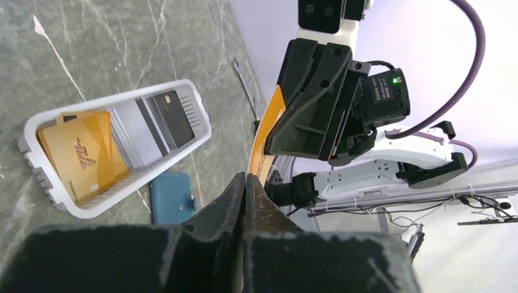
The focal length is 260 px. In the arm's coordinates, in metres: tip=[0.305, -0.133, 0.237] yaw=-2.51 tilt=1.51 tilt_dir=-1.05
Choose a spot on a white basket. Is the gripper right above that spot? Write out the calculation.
White basket: pixel (31, 149)
Where the gripper would land: (37, 227)
Error right in the picture ≈ -0.045 m
Error up in the picture ≈ 0.048 m
Picture right, in the arm's axes = (cos(yaw), sin(yaw)) = (cos(-2.51), sin(-2.51)) = (-0.807, -0.590)
Picture up, in the arm's axes = (-sin(yaw), cos(yaw)) = (0.590, -0.807)
Move = error right × picture right + error up × picture up = -0.045 × (-0.807, -0.590) + 0.048 × (0.590, -0.807) = (0.065, -0.012) m
Target = tip + move = (0.305, -0.133) + (0.065, -0.012) = (0.370, -0.145) m
Distance to move = √(0.065² + (-0.012)²) = 0.066 m
Lined up (within 0.02 m)? 0.066 ≥ 0.02, so no
